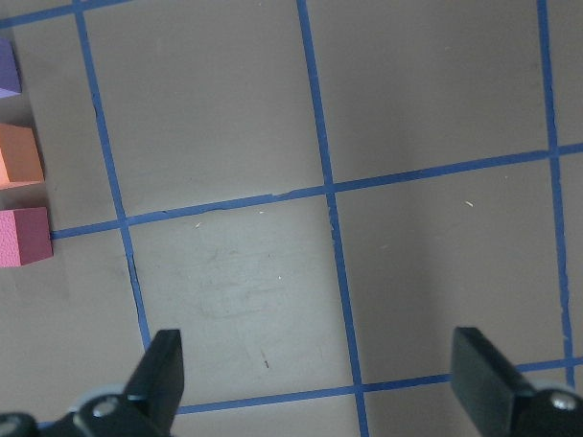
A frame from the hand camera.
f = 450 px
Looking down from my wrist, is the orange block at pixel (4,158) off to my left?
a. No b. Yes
b
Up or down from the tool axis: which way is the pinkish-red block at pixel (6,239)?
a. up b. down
b
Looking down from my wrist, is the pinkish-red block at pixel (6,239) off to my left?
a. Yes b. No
a
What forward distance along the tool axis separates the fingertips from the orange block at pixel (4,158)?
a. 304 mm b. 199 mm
a
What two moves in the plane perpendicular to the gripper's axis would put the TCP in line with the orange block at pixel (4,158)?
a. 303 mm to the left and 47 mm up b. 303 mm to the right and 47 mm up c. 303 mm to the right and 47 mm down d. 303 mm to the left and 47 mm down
a
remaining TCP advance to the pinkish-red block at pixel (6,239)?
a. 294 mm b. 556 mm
a
